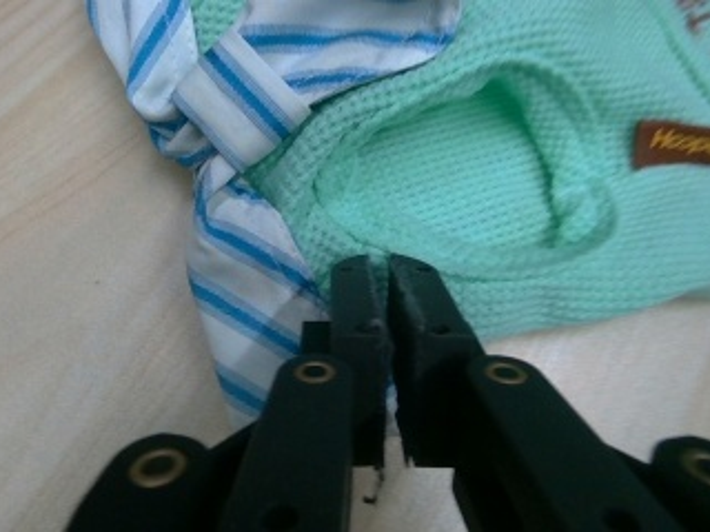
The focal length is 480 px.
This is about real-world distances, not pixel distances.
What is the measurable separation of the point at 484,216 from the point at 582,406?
0.052 meters

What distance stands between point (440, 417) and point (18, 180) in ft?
0.374

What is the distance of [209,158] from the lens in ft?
0.359

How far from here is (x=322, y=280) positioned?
0.095 meters

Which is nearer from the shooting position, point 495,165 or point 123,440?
point 123,440

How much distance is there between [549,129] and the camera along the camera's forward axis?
13.0cm

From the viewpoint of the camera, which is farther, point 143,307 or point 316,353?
point 143,307

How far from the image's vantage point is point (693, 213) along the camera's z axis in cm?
13.2

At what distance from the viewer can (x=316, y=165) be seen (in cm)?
10.9

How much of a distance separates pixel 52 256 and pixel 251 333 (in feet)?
0.192

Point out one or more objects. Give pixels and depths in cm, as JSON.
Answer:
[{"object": "green hem", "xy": [487, 189], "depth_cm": 12.9}]

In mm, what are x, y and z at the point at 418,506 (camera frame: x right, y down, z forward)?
(14, 53, 105)

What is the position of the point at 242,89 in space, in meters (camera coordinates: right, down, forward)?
(-0.024, -0.037, 0.101)

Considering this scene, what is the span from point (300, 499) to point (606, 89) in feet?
0.419

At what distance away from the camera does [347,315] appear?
8.2 cm

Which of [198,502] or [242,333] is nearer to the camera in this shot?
[198,502]

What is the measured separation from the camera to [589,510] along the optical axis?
4.8cm

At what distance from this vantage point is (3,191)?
0.115 m
